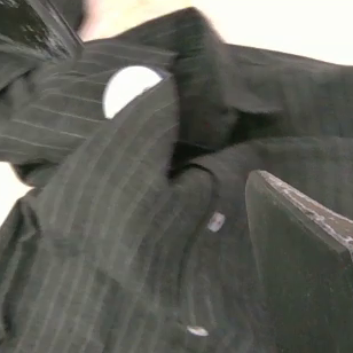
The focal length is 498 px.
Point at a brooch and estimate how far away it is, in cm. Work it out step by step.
Pixel: (132, 89)
Edge pixels: (103, 104), (149, 68)
Span in the image = sqrt((149 - 103)^2 + (104 - 68)^2) = 58 px
Physical span ≈ 3.5 cm
Distance from the camera = focal length * physical span / span in the image = 498 * 3.5 / 58 = 30.1 cm
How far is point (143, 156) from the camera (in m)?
0.269
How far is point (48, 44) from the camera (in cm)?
21.8
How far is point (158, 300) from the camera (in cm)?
28.3
